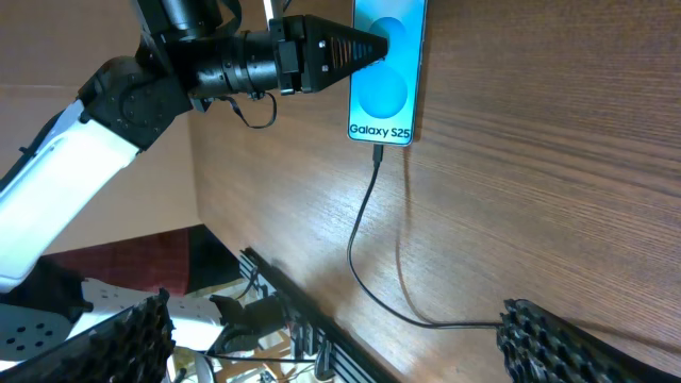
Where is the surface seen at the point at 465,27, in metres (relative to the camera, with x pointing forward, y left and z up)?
(0.294, -0.110, 0.140)

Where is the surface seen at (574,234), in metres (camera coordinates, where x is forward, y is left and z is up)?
(0.256, -0.177, -0.033)

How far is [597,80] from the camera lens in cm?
22.9

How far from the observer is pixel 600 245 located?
0.799ft

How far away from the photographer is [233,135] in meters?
0.732

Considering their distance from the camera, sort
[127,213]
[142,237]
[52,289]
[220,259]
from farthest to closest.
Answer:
[220,259], [142,237], [127,213], [52,289]

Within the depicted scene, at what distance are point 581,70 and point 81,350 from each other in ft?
0.977

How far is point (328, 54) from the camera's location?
1.051ft

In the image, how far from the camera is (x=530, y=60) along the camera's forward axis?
0.259 m

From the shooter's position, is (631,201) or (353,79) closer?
(631,201)

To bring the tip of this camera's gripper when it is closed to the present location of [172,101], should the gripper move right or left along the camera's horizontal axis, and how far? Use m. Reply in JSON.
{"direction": "left", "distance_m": 0.149}

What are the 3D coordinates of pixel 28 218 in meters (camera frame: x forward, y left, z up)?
(0.300, 0.271, -0.025)

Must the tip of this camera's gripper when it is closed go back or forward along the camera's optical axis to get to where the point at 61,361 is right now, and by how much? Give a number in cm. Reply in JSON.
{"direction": "back", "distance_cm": 3.5}

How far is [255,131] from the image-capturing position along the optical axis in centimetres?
64.2

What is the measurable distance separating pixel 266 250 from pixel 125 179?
1.565 ft

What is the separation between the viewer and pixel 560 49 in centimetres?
24.3

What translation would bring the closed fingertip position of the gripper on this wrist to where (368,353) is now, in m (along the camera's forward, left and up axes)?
(0.391, -0.044, -0.196)

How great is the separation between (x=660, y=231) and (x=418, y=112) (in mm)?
208

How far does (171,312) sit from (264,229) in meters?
0.255

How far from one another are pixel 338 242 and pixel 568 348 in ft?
1.409

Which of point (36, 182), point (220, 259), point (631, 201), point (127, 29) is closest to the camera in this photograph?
point (631, 201)

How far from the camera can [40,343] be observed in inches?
13.64

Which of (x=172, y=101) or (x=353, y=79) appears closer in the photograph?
(x=172, y=101)

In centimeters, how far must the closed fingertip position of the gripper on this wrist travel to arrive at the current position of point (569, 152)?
23.8

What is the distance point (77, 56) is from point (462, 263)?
922 mm

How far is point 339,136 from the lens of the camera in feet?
1.484

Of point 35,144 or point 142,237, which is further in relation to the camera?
point 142,237
